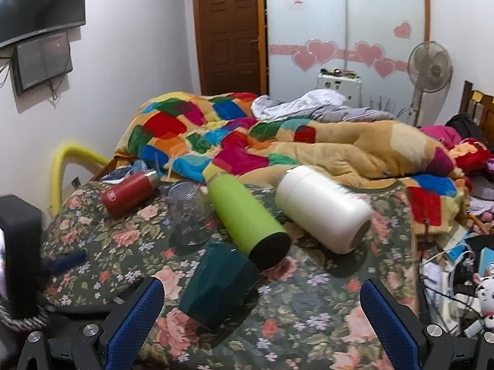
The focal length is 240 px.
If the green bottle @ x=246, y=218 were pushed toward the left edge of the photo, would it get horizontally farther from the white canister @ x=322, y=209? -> yes
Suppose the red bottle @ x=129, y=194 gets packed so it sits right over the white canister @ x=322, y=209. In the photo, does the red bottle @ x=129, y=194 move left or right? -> right
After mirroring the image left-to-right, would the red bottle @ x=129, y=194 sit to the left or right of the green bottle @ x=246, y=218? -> right
